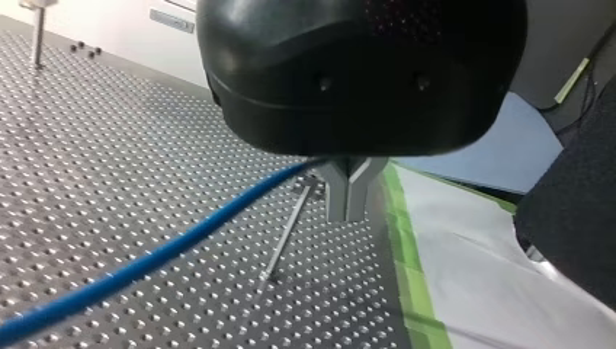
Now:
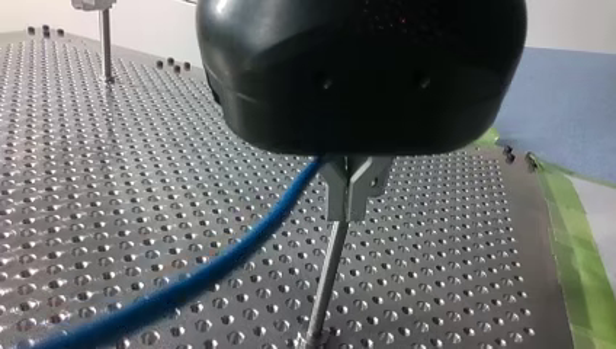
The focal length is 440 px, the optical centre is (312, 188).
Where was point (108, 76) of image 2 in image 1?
[37, 63]
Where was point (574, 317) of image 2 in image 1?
[396, 257]
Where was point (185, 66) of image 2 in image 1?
[96, 51]
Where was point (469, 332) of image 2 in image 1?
[347, 266]
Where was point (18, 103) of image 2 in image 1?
out of view
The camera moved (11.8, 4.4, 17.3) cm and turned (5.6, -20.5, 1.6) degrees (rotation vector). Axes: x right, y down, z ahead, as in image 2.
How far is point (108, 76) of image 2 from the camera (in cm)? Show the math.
Same point in image 1: (37, 63)
Lens distortion: small
Corrected for the turn = (37, 63) rotated by (-5.6, 20.5, -1.6) degrees = (223, 127)
Shift in x = 223 − 108 = 115 px
Pixels from centre = 223 − 312 = -89 px
Depth = (focal length × move right − pixels from centre × move ahead) ÷ shift = (440 × 11.8 − (-89) × 17.3) ÷ 115 = (5192 − (-1539.7)) ÷ 115 = 6731.7 ÷ 115 = 58.5 cm
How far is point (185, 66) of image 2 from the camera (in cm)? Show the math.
Same point in image 1: (96, 51)
Lens distortion: small
Corrected for the turn = (96, 51) rotated by (-5.6, 20.5, -1.6) degrees = (269, 111)
Shift in x = 269 − 185 = 84 px
Pixels from centre = 269 − 312 = -43 px
Depth = (focal length × move right − pixels from centre × move ahead) ÷ shift = (440 × 11.8 − (-43) × 17.3) ÷ 84 = (5192 − (-743.9)) ÷ 84 = 5935.9 ÷ 84 = 70.7 cm
